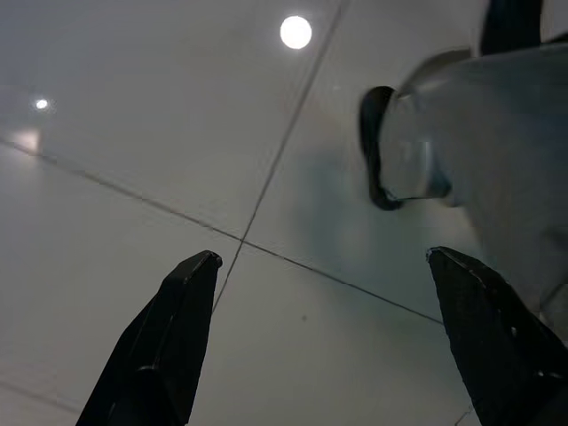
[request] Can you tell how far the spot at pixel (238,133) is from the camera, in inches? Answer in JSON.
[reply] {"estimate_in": 22.8}
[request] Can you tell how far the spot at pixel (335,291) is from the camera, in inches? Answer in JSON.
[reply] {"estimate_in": 25.5}
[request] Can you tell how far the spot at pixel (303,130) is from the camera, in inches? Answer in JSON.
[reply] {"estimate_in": 22.8}
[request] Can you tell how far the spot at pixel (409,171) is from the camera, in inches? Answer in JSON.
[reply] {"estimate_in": 10.3}
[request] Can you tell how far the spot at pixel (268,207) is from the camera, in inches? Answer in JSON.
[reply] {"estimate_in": 24.1}
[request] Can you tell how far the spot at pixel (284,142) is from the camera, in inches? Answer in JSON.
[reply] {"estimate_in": 22.9}
